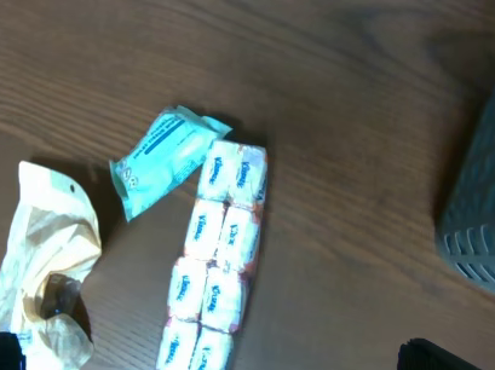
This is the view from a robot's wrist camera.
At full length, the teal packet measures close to 11.4 cm.
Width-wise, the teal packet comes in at 5.8 cm.
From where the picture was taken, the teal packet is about 37.8 cm away.
